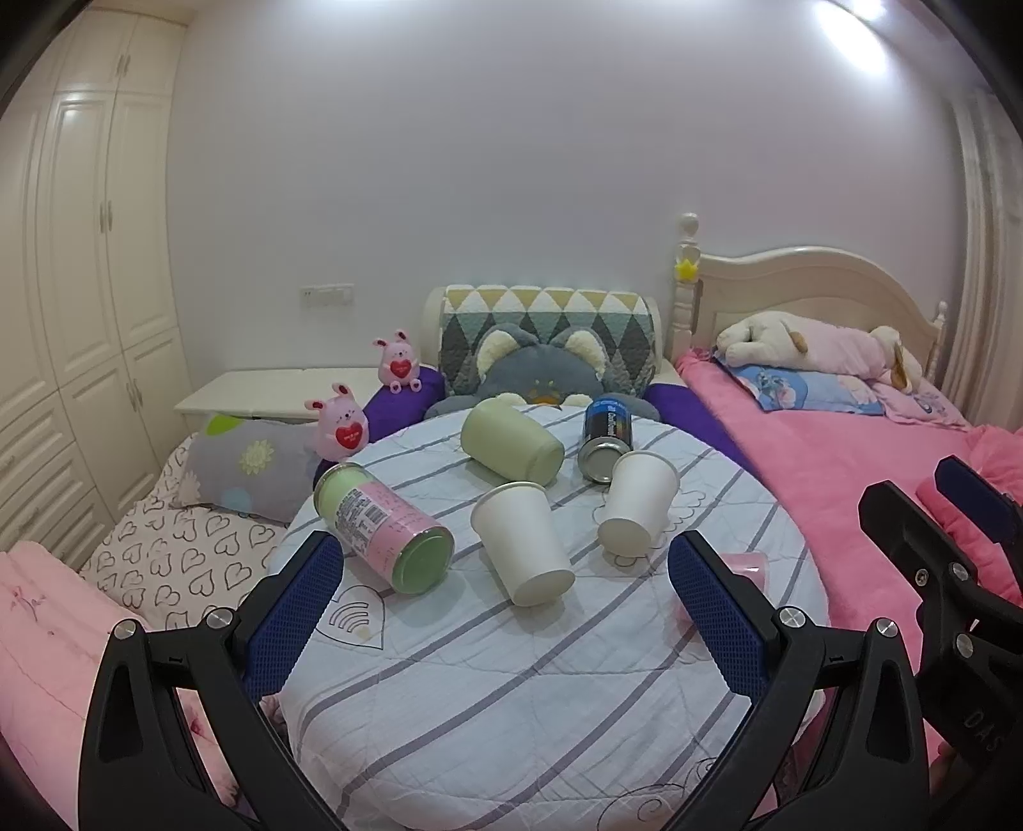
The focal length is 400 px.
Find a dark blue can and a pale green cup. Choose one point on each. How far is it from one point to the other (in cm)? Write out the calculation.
Dark blue can: at (605, 435), depth ~ 42.4 cm
Pale green cup: at (511, 447), depth ~ 42.4 cm
Offset in the image plane ~ 10.3 cm
Depth offset = 42.4 - 42.4 = 0.0 cm
Total distance = sqrt(offset in the image plane**2 + depth offset**2) = sqrt(10.3**2 + 0.0**2) = 10.3 cm
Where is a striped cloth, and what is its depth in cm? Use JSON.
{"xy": [511, 702], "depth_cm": 21.5}
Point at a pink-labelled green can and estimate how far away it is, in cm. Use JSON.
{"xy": [383, 530], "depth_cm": 28.7}
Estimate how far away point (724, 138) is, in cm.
93.2
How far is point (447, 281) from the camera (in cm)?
129.0
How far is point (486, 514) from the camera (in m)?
0.322
